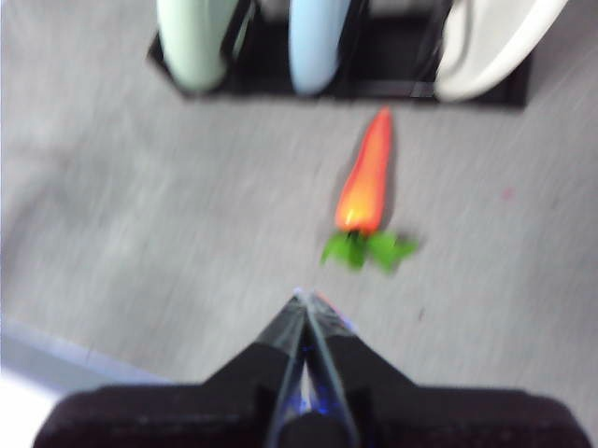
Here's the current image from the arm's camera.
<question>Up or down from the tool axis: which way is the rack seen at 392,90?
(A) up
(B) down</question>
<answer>(A) up</answer>
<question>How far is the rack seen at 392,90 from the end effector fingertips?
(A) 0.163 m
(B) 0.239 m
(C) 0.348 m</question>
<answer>(C) 0.348 m</answer>
